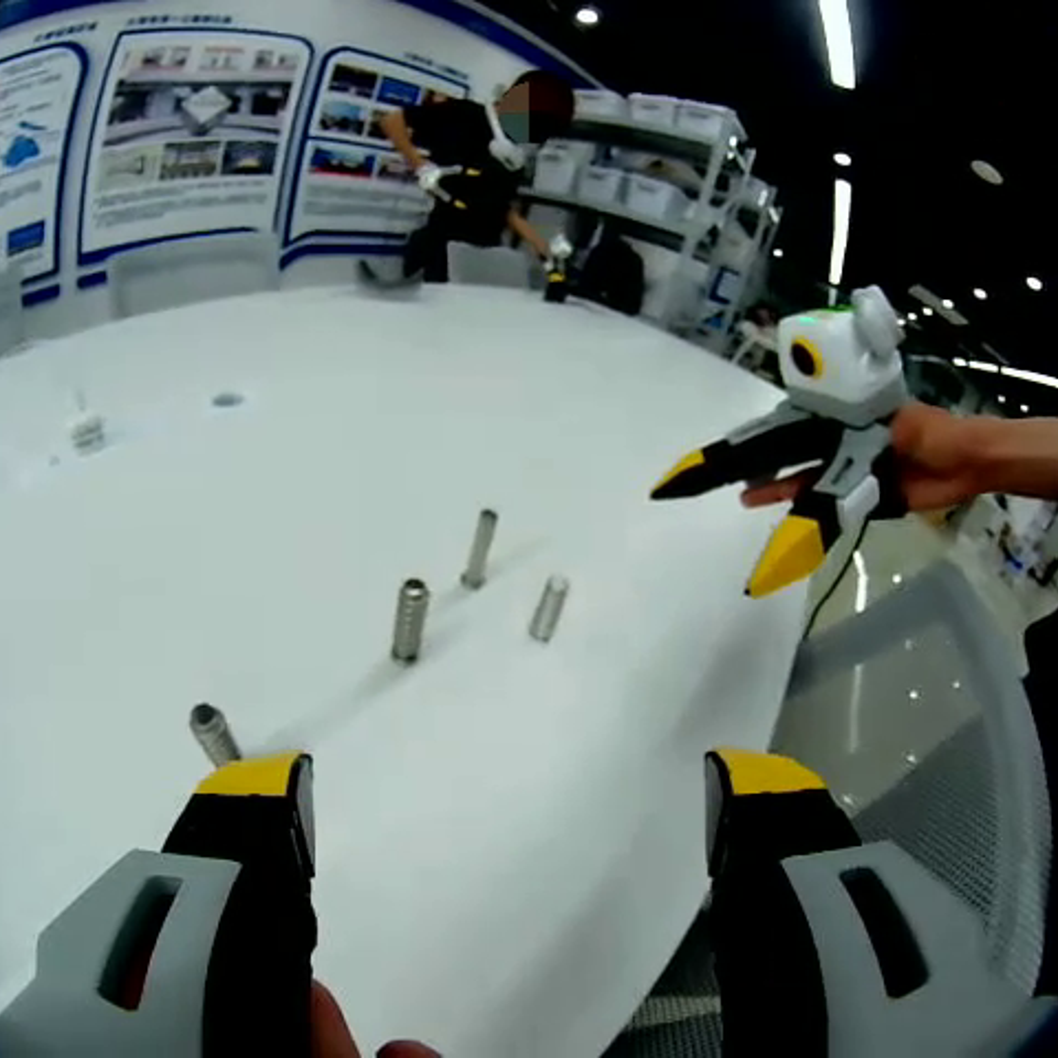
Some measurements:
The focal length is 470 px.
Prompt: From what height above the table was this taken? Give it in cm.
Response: 22.2 centimeters

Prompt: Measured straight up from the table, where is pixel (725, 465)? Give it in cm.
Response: 12.0 centimeters

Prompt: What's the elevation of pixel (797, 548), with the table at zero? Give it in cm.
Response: 13.8 centimeters

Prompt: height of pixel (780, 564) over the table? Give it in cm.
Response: 12.9 centimeters

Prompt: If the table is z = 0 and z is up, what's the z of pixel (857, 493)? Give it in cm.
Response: 16.9 centimeters

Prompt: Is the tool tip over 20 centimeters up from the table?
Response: Nope

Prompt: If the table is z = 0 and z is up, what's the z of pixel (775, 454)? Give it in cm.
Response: 14.4 centimeters

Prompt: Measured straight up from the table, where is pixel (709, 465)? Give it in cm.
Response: 11.4 centimeters

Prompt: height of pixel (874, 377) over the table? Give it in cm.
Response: 22.5 centimeters

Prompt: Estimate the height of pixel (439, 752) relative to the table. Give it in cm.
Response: 0.0 centimeters

